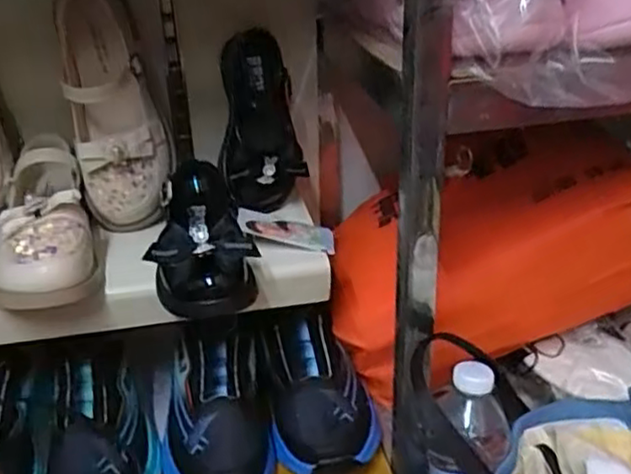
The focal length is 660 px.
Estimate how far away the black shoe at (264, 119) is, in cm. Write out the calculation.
Edges: (237, 33), (272, 211)
Actual size across the view ~ 17.1 cm
Size in the image = sqrt((272 - 237)**2 + (211 - 33)**2) = 181 px
Depth = focal length * actual size / size in the image = 660 * 17.1 / 181 = 62.4 cm
